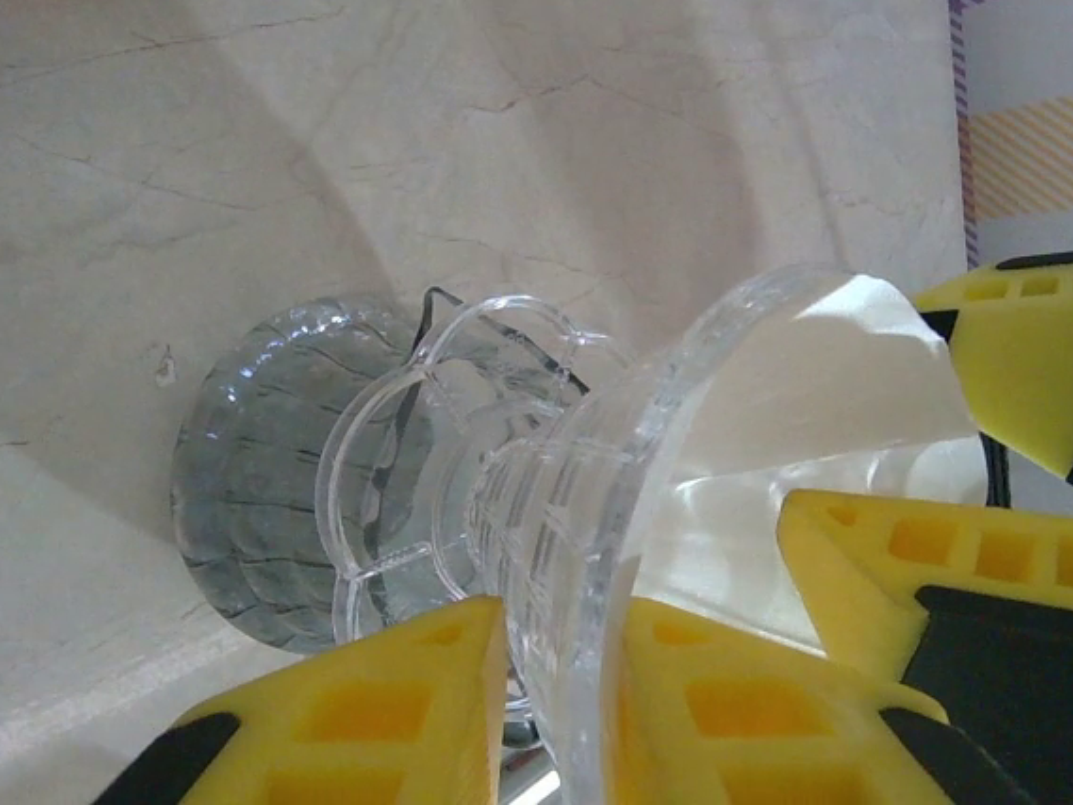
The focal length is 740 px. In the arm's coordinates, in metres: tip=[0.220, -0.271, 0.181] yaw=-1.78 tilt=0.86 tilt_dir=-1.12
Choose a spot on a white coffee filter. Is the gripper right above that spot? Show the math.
White coffee filter: at (847, 391)
Where the gripper would land: (557, 634)
Gap right in the picture ~ 0.068 m
Gap up in the picture ~ 0.029 m
Picture right, in the arm's axes = (cos(yaw), sin(yaw)) = (cos(-1.78), sin(-1.78)) = (-0.208, -0.978)
Picture up, in the arm's axes = (-sin(yaw), cos(yaw)) = (0.978, -0.208)
Move = gap right * picture right + gap up * picture up = 0.068 * (-0.208, -0.978) + 0.029 * (0.978, -0.208) = (0.014, -0.073) m
Target = tip + move = (0.220, -0.271) + (0.014, -0.073) = (0.234, -0.344) m
Length of the move = sqrt(0.014**2 + (-0.073)**2) = 0.074 m
Lined up (within 0.02 m)? 0.074 >= 0.02, so no
